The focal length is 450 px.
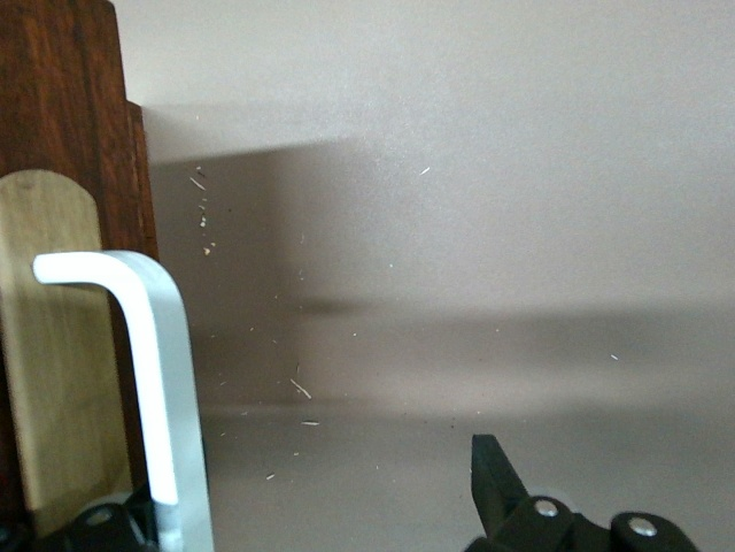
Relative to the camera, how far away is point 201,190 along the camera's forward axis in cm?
27.6

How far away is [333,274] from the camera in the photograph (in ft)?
0.868

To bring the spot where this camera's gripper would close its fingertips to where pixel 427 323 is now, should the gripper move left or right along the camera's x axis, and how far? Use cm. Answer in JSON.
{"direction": "right", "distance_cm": 4.3}

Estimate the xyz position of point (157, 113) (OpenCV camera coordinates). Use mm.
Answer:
(-133, -105, 276)

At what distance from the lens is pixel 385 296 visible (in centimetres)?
26.0

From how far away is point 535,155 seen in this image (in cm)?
23.4

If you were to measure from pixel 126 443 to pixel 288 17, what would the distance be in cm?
23.4

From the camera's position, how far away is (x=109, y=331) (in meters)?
0.129

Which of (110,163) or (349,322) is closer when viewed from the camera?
(110,163)

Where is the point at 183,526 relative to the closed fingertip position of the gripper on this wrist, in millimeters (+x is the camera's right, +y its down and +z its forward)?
(-38, 0, -51)

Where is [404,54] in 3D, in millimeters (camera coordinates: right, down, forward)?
(18, -124, 242)

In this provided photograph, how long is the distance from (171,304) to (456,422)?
0.197 meters

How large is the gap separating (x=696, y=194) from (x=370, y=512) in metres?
0.256

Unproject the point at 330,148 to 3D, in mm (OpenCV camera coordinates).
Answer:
(-24, -76, 257)

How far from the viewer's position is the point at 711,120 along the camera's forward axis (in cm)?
21.6

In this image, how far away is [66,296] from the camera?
0.386ft

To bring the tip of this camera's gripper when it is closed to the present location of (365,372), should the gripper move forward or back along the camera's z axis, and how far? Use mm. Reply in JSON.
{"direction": "forward", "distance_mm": 104}

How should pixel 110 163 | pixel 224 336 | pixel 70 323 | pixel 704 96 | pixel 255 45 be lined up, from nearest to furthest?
pixel 70 323, pixel 110 163, pixel 704 96, pixel 255 45, pixel 224 336

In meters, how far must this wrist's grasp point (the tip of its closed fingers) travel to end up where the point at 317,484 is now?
0.139

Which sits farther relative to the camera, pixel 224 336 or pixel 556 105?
pixel 224 336

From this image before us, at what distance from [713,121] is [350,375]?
23.1cm

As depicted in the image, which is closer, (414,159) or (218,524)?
(414,159)

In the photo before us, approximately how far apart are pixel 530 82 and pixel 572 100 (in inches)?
0.93

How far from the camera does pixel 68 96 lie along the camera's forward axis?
5.41 inches

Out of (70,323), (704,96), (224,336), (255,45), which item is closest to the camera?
(70,323)

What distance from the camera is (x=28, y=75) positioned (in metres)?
0.128

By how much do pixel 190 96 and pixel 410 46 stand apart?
0.447ft
